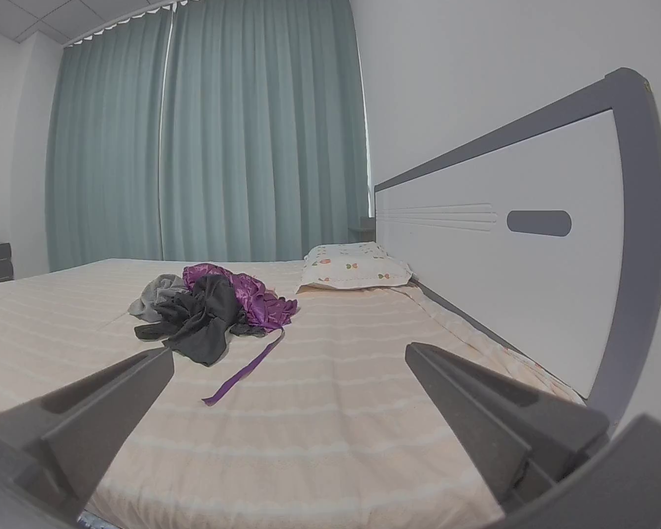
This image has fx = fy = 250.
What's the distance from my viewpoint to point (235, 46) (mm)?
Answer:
1555
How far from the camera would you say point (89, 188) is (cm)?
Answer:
168.2
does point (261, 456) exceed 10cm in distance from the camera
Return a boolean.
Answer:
true
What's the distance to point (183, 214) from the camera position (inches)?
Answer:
71.6
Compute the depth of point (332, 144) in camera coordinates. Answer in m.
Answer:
1.800
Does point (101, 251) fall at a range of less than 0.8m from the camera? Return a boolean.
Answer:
false
